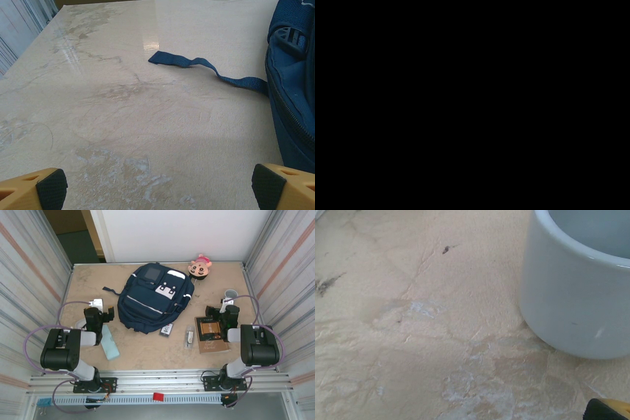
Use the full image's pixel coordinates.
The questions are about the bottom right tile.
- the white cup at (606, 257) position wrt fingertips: right 5.7 cm; up 4.3 cm; forward 3.0 cm
